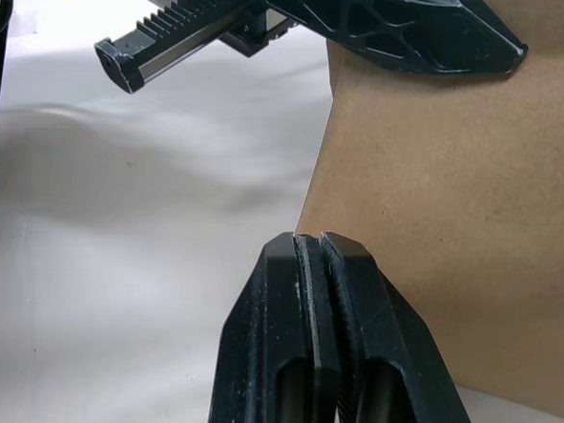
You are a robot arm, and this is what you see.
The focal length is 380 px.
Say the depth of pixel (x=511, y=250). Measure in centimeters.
About 9.1 cm from the camera.
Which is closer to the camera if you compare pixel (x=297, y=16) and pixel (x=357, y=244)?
The nearer one is pixel (x=357, y=244).
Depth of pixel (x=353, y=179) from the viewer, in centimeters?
Depth: 11.5 cm.
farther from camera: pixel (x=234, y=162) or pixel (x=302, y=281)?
I think pixel (x=234, y=162).
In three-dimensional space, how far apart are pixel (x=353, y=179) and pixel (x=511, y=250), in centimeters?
They're about 4.5 cm apart.
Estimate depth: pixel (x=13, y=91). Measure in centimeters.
27.4 cm or so.
